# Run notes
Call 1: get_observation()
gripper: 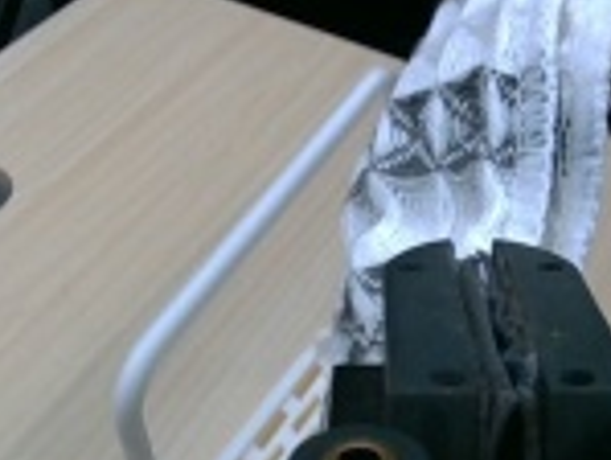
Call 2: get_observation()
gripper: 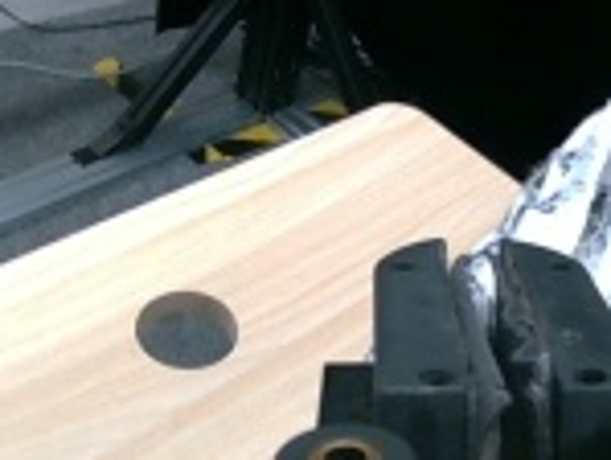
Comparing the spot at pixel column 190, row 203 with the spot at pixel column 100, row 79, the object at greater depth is the spot at pixel column 100, row 79.
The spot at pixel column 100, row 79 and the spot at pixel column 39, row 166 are 24.8 centimetres apart.
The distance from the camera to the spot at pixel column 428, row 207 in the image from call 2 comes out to 54.6 centimetres.
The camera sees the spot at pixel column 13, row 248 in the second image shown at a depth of 130.0 centimetres.
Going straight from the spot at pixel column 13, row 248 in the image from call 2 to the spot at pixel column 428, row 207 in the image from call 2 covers 89.5 centimetres.
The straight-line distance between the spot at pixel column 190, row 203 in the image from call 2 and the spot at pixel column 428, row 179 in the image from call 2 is 15.3 centimetres.
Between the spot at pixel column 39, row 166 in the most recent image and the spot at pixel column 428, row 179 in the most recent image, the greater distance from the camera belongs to the spot at pixel column 39, row 166 in the most recent image.
